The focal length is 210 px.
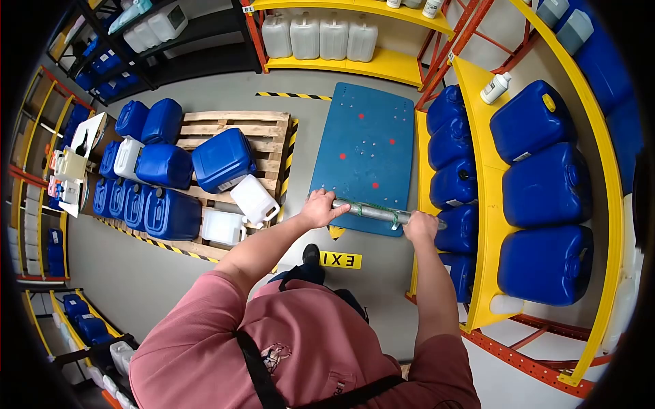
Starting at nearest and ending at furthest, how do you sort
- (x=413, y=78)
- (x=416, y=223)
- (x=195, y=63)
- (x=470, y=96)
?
(x=416, y=223) < (x=470, y=96) < (x=413, y=78) < (x=195, y=63)

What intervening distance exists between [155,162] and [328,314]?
4.923ft

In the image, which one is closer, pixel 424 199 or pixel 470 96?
pixel 470 96

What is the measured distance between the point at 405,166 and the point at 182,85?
262.3 centimetres

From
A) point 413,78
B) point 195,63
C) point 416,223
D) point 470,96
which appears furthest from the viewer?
point 195,63

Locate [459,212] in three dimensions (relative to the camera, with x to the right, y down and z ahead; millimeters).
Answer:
(752, 72, 1056)

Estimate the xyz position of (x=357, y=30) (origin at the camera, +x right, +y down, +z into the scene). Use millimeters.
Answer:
(214, -1354, 1257)

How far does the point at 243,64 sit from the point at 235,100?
41.3 cm

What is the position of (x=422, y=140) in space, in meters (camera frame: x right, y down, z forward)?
(0.718, -0.470, 1.472)

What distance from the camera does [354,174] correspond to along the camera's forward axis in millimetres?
1339

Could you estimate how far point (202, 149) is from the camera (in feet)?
3.749

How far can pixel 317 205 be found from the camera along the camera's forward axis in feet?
1.771

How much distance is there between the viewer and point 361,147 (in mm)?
1374

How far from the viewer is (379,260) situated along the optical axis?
52.28 inches

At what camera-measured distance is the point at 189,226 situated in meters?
1.143

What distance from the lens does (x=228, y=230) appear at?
45.87 inches

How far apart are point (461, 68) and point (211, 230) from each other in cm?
176.6

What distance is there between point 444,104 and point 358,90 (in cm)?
67.4

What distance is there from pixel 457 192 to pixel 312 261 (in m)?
0.995

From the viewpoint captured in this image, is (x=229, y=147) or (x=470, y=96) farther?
(x=229, y=147)

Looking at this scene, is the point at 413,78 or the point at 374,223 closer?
the point at 374,223

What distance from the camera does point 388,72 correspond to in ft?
5.284

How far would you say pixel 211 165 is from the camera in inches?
43.22
